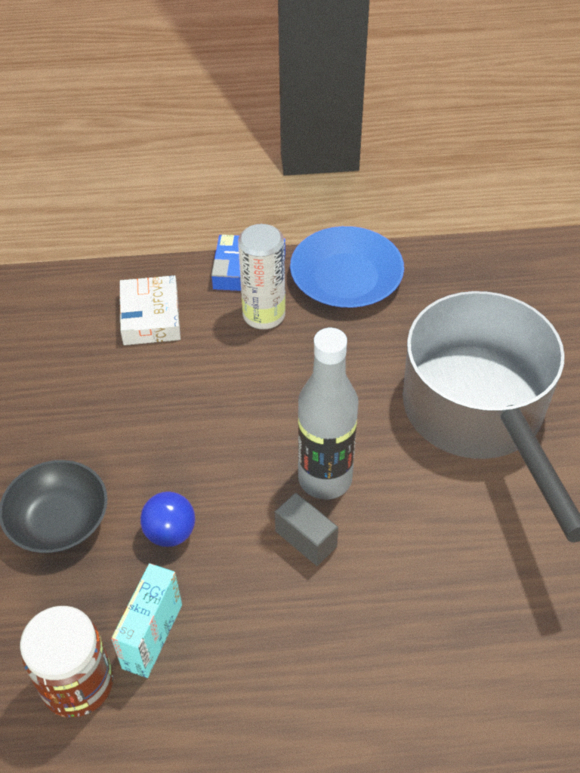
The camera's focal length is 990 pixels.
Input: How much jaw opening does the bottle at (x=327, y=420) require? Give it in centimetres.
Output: 5.8 cm
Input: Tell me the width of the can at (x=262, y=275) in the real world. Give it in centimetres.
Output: 5.2 cm
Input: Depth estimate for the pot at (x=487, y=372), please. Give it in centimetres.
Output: 118.3 cm
